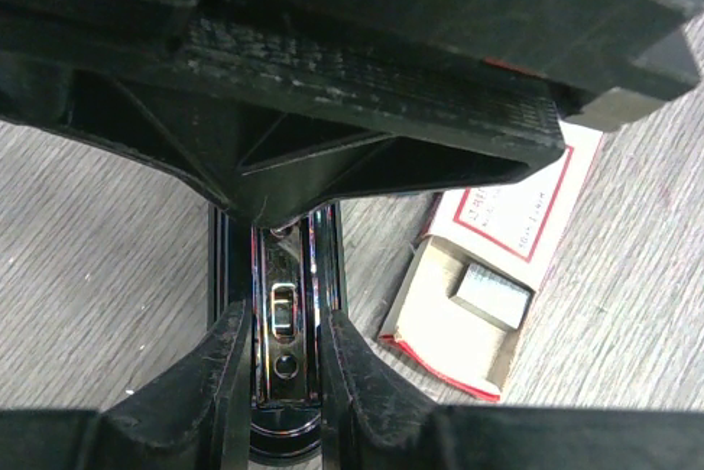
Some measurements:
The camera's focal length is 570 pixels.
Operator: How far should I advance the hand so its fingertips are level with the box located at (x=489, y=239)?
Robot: around 1.0 in
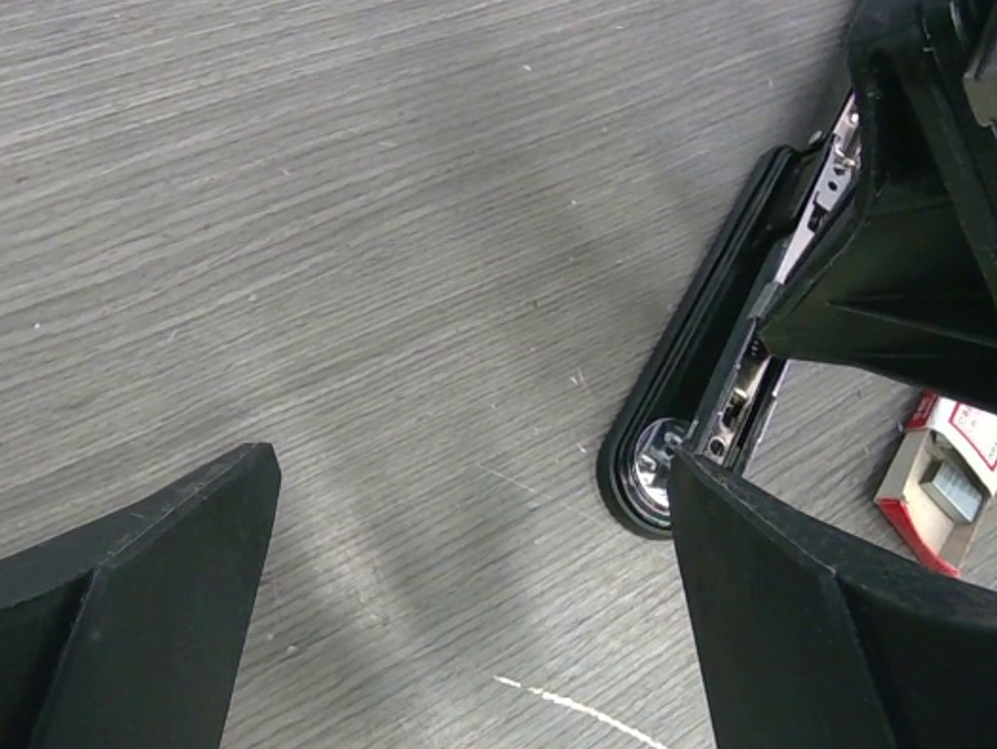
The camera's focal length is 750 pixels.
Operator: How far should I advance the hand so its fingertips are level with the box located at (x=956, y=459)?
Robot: around 2.5 in
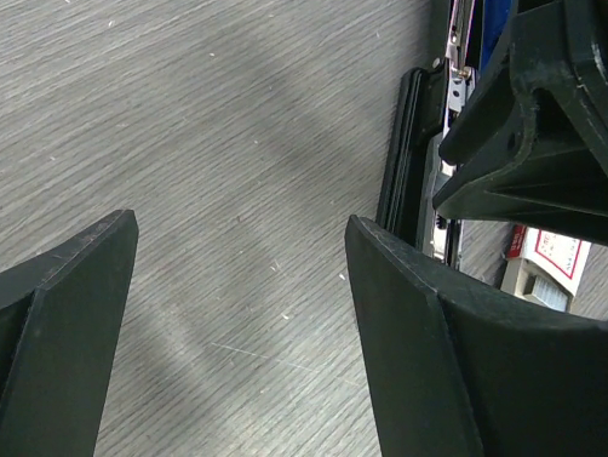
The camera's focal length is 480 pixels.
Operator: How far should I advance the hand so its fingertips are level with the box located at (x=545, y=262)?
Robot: around 1.3 in
